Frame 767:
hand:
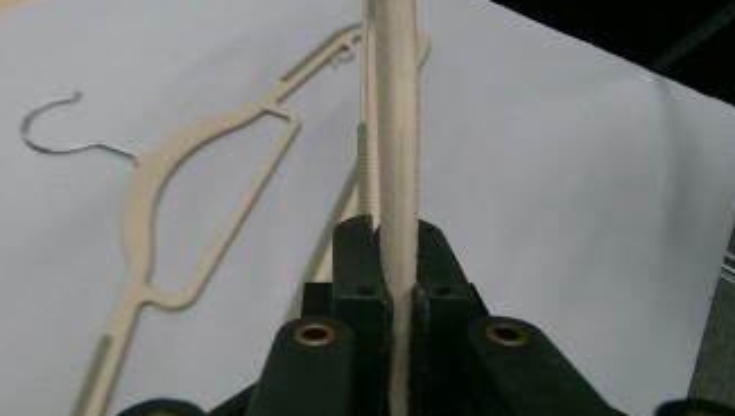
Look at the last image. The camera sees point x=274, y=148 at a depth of 12 in.
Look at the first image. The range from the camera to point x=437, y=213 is 12 in.
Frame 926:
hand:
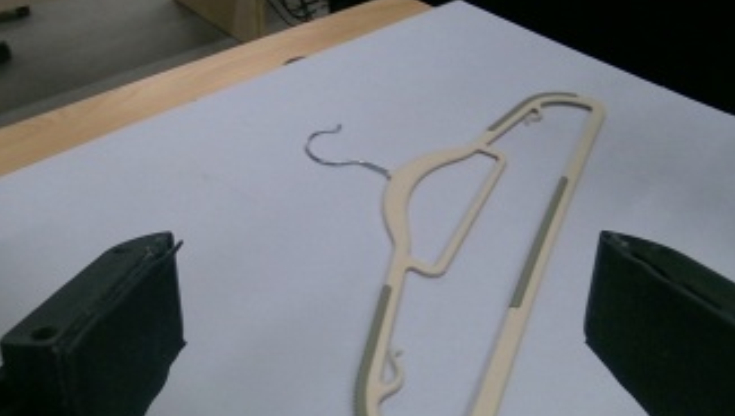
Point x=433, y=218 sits 14 in from the camera.
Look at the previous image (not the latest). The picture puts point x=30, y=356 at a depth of 8 in.
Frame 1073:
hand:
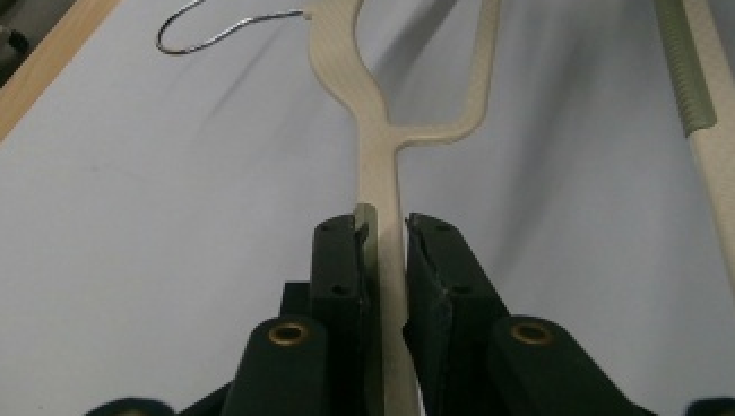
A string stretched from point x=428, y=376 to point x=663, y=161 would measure 6 in.
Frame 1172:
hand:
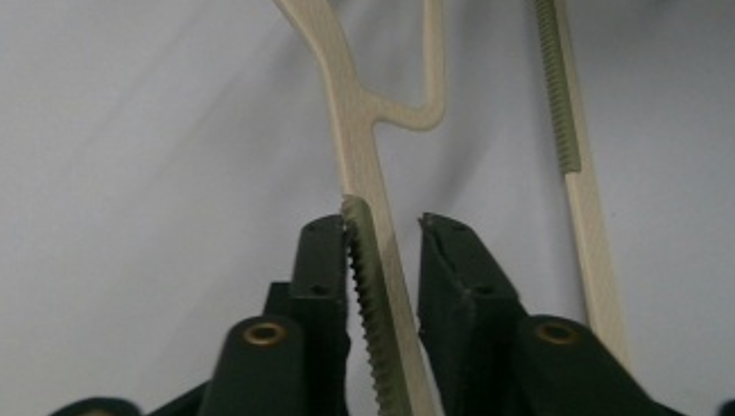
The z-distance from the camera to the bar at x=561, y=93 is 7 in.
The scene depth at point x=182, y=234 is 7 in.
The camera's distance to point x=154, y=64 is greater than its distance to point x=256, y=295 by 2 in.
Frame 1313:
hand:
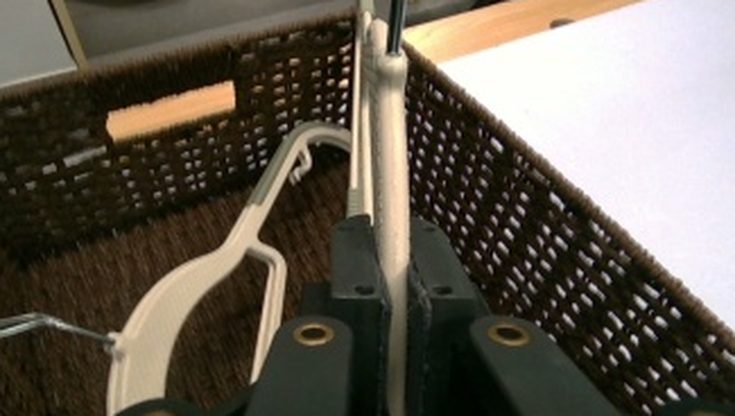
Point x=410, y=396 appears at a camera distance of 3 in.
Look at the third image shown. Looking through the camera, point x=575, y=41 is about 9 in away.
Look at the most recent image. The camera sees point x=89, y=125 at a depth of 11 in.
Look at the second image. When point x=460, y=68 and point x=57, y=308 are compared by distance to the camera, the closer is point x=57, y=308.
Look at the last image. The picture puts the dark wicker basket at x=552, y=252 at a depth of 10 in.
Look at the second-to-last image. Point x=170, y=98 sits 8 in from the camera.
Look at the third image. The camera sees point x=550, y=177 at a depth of 8 in.
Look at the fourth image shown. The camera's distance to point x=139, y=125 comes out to 8 in.
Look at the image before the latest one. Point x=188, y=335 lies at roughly 6 in from the camera.
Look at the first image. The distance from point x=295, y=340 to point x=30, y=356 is 8 in.
